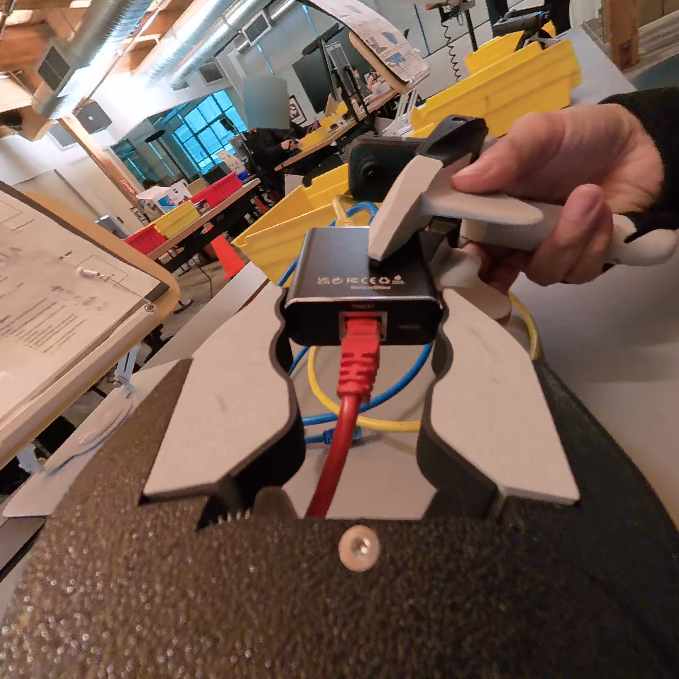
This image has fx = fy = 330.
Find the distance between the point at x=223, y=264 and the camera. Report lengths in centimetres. around 357.3 cm
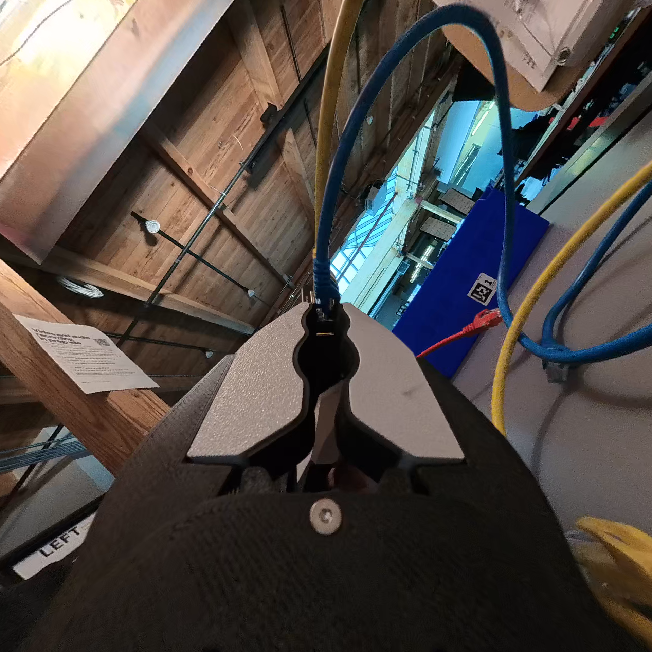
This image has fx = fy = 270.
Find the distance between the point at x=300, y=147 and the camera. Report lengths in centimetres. around 405.1 cm
